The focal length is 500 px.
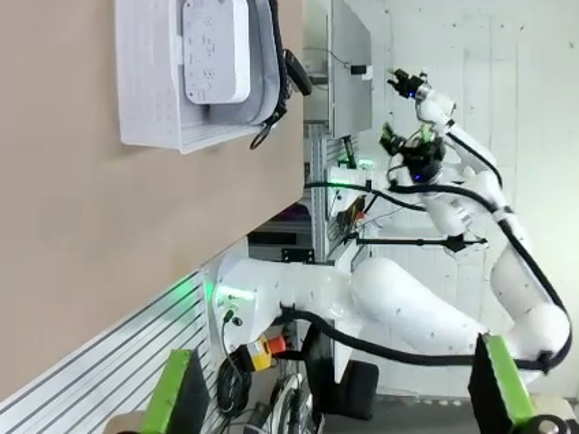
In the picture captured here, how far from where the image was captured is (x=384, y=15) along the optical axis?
10.665 ft

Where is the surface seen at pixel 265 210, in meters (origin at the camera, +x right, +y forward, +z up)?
(-0.043, 0.893, 0.011)

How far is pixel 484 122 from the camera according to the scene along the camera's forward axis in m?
3.22

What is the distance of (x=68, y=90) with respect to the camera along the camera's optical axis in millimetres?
394

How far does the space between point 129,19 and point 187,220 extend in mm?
266

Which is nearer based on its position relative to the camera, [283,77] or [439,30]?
[283,77]

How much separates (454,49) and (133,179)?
3.16m

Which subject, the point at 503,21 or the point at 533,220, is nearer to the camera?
the point at 503,21

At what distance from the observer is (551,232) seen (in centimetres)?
323.8

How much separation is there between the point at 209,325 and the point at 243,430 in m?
0.31

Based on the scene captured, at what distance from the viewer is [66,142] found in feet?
1.30

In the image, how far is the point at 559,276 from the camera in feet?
10.81

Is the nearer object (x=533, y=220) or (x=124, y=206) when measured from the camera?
(x=124, y=206)

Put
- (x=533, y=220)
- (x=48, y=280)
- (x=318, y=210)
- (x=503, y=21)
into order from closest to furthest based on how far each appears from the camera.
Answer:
(x=48, y=280) < (x=318, y=210) < (x=503, y=21) < (x=533, y=220)

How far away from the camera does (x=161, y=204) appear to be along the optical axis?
55.7 cm

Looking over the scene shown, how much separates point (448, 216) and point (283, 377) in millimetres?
624

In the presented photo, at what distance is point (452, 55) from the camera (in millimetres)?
3169

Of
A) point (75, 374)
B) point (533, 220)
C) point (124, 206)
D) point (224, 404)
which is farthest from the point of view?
point (533, 220)

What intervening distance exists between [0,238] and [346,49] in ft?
6.32

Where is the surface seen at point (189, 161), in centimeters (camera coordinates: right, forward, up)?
(-12.7, 61.5, 7.0)

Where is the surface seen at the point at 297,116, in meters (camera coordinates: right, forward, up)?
(0.016, 1.049, 0.215)

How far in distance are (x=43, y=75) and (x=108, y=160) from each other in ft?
0.38

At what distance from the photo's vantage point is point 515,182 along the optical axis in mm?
3248
